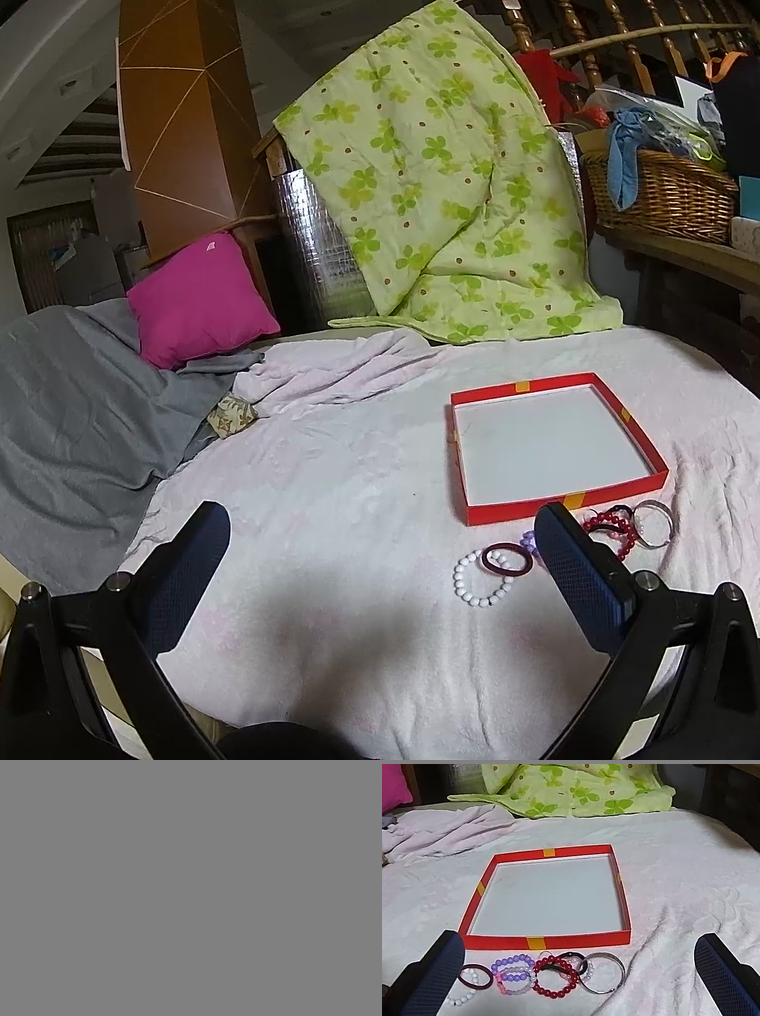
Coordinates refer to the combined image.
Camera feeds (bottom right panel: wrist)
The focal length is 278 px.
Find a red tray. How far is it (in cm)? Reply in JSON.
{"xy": [546, 943], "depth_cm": 38.6}
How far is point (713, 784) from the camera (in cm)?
114.6
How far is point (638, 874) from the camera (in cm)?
55.8
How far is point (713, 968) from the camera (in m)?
0.088
